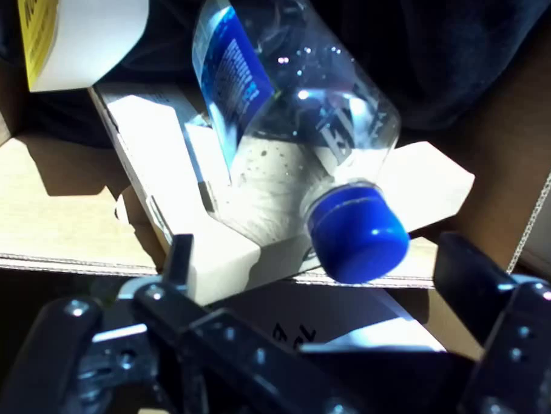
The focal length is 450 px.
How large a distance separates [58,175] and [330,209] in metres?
0.214

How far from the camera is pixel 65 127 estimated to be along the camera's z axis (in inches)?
13.95

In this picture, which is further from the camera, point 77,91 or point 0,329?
point 0,329

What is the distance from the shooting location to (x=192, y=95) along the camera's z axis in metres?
0.290

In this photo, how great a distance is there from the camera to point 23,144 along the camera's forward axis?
1.082 ft

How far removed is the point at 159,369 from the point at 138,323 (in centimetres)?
1.6

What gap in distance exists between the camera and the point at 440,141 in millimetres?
275

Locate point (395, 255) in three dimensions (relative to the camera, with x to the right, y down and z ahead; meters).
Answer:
(0.038, 0.015, 0.145)

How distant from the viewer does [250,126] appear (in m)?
0.170

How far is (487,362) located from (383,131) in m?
0.097

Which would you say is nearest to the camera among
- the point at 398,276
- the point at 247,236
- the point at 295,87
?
the point at 295,87

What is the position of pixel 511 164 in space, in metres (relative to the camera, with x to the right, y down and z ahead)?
(0.118, -0.021, 0.236)

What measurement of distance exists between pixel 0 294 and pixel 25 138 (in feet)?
0.668

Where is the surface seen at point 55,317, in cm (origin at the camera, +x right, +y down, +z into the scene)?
(-5.1, 2.6, 9.9)

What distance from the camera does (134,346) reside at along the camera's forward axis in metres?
0.111

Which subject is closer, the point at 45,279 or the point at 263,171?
the point at 263,171

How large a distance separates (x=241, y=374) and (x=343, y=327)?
23.5 cm

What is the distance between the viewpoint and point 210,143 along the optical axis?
25.1cm

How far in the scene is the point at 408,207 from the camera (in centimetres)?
23.9

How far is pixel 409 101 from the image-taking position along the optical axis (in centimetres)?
23.5

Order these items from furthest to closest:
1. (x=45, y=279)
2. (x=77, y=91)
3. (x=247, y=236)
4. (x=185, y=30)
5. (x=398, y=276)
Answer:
(x=45, y=279) > (x=77, y=91) > (x=185, y=30) > (x=398, y=276) > (x=247, y=236)

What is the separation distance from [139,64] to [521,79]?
20.9 cm

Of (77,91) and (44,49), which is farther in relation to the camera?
(77,91)
